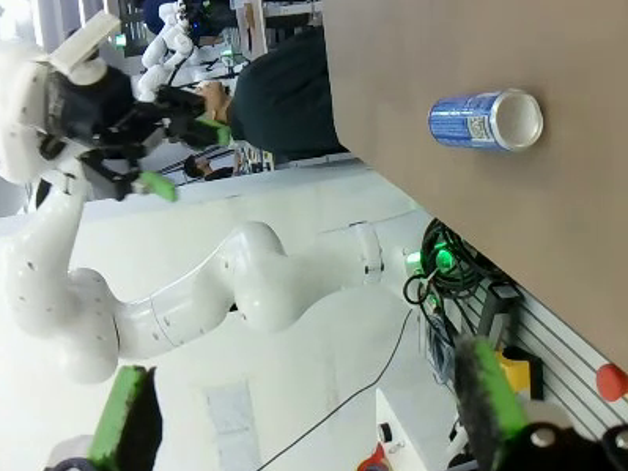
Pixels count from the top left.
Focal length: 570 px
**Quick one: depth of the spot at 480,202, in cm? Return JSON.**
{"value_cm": 60}

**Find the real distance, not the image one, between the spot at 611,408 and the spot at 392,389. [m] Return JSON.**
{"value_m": 0.67}

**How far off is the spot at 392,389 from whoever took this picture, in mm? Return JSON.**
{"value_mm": 1245}

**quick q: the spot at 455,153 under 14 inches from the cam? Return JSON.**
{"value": false}

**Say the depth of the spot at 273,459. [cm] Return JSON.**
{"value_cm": 235}

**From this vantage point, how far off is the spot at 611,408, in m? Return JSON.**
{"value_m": 0.61}

